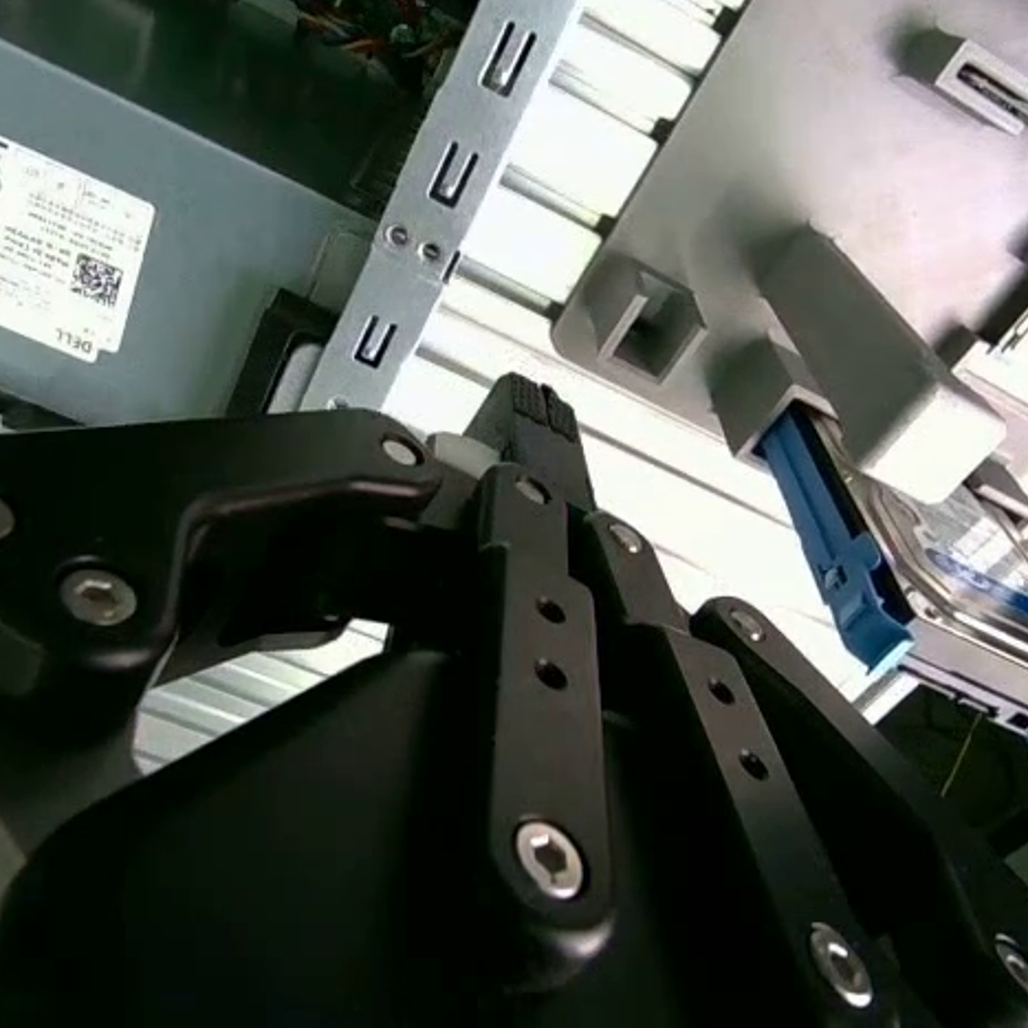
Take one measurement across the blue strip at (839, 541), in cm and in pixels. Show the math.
Actual size ≈ 1.8 cm
Opposite edges: (806, 555), (859, 533)
Apparent size = √((859 − 806)² + (555 − 533)²) = 57 px
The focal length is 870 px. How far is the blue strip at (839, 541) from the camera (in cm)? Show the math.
Depth = focal length × actual size / apparent size = 870 × 1.8 / 57 = 27.5 cm
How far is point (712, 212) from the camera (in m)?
0.328
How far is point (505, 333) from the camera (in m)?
0.364
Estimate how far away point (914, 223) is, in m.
0.325
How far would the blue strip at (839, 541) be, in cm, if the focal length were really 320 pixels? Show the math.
Depth = focal length × actual size / apparent size = 320 × 1.8 / 57 = 10.1 cm
